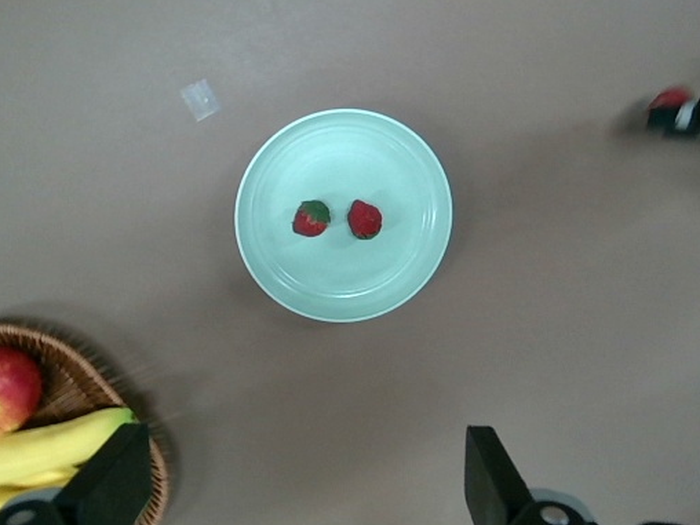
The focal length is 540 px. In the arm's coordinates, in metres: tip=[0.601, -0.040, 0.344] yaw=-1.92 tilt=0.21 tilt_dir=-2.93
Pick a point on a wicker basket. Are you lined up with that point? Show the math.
Wicker basket: at (77, 387)
Where the gripper would land: (290, 207)
Error right in the image ~ -0.206 m
Error up in the image ~ -0.160 m
Image right, in the arm's axes = (cos(yaw), sin(yaw)) = (cos(-1.92), sin(-1.92)) = (-0.342, -0.940)
Image up, in the arm's axes = (-sin(yaw), cos(yaw)) = (0.940, -0.342)
Move = error right * image right + error up * image up = -0.206 * (-0.342, -0.940) + (-0.160) * (0.940, -0.342) = (-0.080, 0.248) m
New position = tip + move = (0.601, -0.040) + (-0.080, 0.248) = (0.521, 0.208) m
Distance to move = sqrt((-0.080)**2 + 0.248**2) = 0.261 m
Lined up (within 0.02 m)? 0.261 >= 0.02, so no
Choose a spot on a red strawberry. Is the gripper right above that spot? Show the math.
Red strawberry: at (364, 218)
Where the gripper would land: (290, 207)
Error right in the image ~ 0.064 m
Error up in the image ~ -0.006 m
Image right, in the arm's axes = (cos(yaw), sin(yaw)) = (cos(-1.92), sin(-1.92)) = (-0.342, -0.940)
Image up, in the arm's axes = (-sin(yaw), cos(yaw)) = (0.940, -0.342)
Move = error right * image right + error up * image up = 0.064 * (-0.342, -0.940) + (-0.006) * (0.940, -0.342) = (-0.028, -0.058) m
New position = tip + move = (0.601, -0.040) + (-0.028, -0.058) = (0.573, -0.098) m
Distance to move = sqrt((-0.028)**2 + (-0.058)**2) = 0.064 m
Lined up (within 0.02 m)? 0.064 >= 0.02, so no
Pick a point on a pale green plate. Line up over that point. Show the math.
Pale green plate: at (336, 156)
Where the gripper would land: (290, 207)
Error right in the image ~ 0.044 m
Error up in the image ~ 0.045 m
Image right, in the arm's axes = (cos(yaw), sin(yaw)) = (cos(-1.92), sin(-1.92)) = (-0.342, -0.940)
Image up, in the arm's axes = (-sin(yaw), cos(yaw)) = (0.940, -0.342)
Move = error right * image right + error up * image up = 0.044 * (-0.342, -0.940) + 0.045 * (0.940, -0.342) = (0.027, -0.057) m
New position = tip + move = (0.601, -0.040) + (0.027, -0.057) = (0.628, -0.097) m
Distance to move = sqrt(0.027**2 + (-0.057)**2) = 0.063 m
Lined up already (within 0.02 m)? 0.063 >= 0.02, so no
